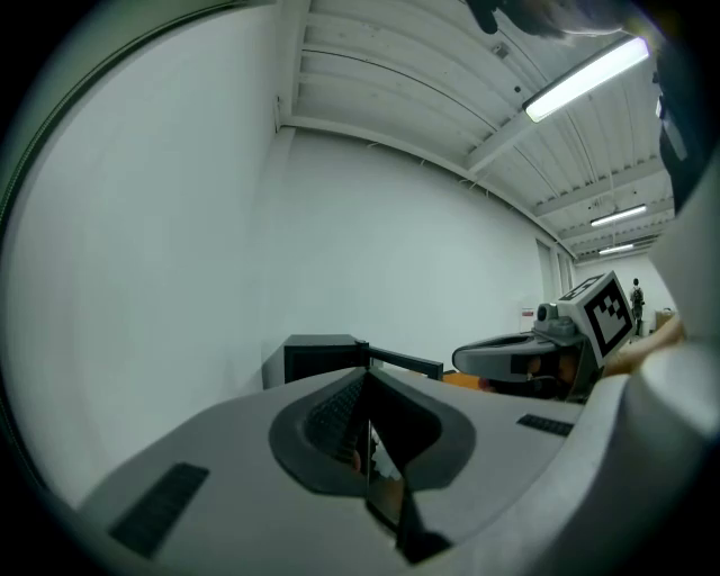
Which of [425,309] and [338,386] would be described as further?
[425,309]

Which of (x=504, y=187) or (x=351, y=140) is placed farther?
(x=504, y=187)

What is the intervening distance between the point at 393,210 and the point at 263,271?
3.559 feet

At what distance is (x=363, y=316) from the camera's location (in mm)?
1161

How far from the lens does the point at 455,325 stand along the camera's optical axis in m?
1.38

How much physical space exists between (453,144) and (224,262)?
2.24 metres

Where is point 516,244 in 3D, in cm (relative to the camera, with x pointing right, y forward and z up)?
(225.0, 190.8, 56.7)

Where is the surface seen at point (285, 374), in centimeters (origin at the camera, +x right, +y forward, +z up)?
(-33.2, 66.3, -39.8)

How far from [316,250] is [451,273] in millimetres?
1176

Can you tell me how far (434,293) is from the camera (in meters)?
1.35

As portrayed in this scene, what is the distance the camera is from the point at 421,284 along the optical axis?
1326 mm

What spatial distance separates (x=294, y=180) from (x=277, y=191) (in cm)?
18.5

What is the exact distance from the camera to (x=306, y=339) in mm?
881

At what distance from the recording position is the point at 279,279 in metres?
1.03

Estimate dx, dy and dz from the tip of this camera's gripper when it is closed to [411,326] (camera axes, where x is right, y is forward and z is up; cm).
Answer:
(38.0, 114.4, -27.6)

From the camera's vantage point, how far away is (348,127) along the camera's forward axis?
1.15m

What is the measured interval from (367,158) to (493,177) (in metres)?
1.65

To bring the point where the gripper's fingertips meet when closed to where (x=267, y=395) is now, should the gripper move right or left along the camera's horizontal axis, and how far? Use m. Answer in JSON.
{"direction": "left", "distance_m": 0.051}

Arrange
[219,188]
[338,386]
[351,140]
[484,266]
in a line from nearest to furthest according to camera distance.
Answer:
[338,386] → [219,188] → [351,140] → [484,266]

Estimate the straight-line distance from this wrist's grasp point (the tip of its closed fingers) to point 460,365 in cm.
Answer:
13.9

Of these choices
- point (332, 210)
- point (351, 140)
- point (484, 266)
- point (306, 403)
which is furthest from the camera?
point (484, 266)

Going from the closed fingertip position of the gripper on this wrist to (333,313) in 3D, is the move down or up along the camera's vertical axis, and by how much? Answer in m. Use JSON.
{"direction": "down", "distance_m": 0.141}

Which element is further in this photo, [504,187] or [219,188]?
[504,187]

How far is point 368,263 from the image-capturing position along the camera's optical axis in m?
1.22

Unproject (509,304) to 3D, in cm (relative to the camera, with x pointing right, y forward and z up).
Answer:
(180.0, 167.2, -24.8)

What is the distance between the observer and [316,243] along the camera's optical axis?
113.1 cm

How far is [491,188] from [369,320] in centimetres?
217.1
